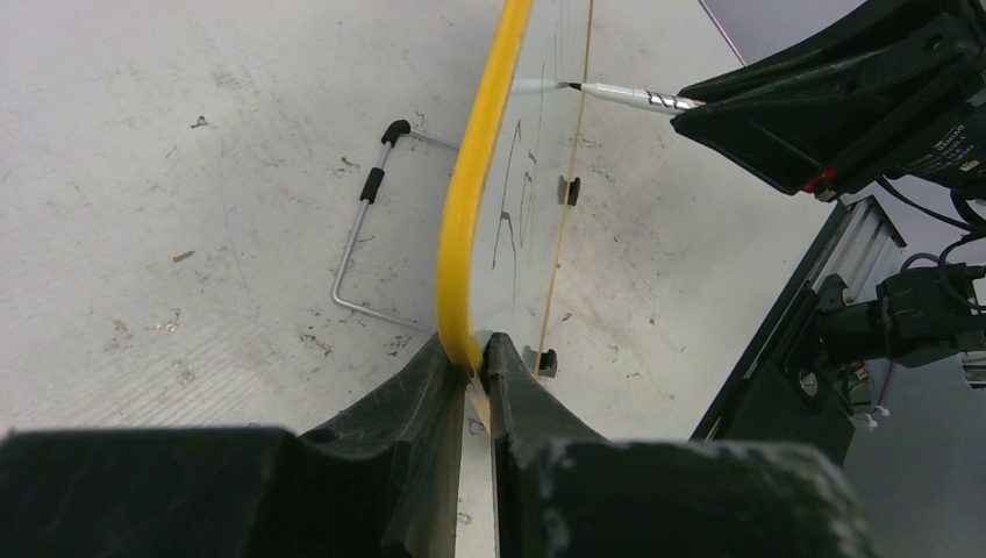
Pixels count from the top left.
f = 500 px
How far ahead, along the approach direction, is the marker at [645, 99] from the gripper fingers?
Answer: 7.0 inches.
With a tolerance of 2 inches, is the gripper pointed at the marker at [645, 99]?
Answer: No.
